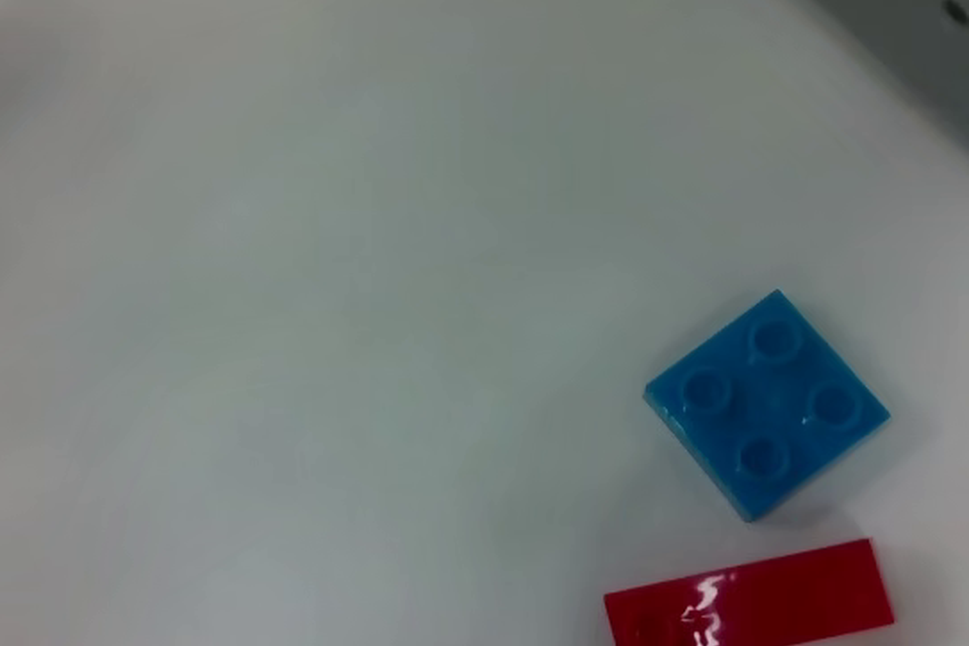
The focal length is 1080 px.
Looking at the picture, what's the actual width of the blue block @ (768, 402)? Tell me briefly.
Measured across, the blue block @ (768, 402) comes to 33 millimeters.
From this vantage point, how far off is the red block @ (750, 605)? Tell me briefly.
From where the picture was taken, the red block @ (750, 605) is about 196 millimeters away.
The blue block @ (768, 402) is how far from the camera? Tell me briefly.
The range from the camera to the blue block @ (768, 402) is 204 millimeters.
